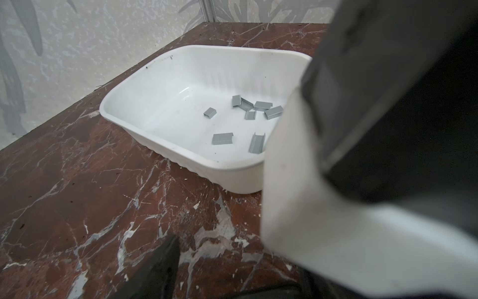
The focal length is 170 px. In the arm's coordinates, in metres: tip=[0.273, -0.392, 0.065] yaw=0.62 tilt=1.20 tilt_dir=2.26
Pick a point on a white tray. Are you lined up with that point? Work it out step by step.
White tray: at (124, 98)
Going straight down, the gripper lands at: (250, 264)
Offset right in the image ~ -0.155 m
Offset up in the image ~ 0.178 m
Image right, in the arm's axes = (cos(yaw), sin(yaw)) = (cos(0.62), sin(0.62)) = (0.814, 0.581)
Image up, in the arm's axes = (-sin(yaw), cos(yaw)) = (-0.581, 0.814)
Move = offset right * image right + offset up * image up = -0.155 * (0.814, 0.581) + 0.178 * (-0.581, 0.814) = (-0.230, 0.055) m
Goal = tip + move = (0.273, -0.392) + (-0.230, 0.055) = (0.043, -0.337) m
Distance to move = sqrt((-0.230)**2 + 0.055**2) = 0.236 m
Lined up (within 0.02 m)? 0.236 >= 0.02, so no
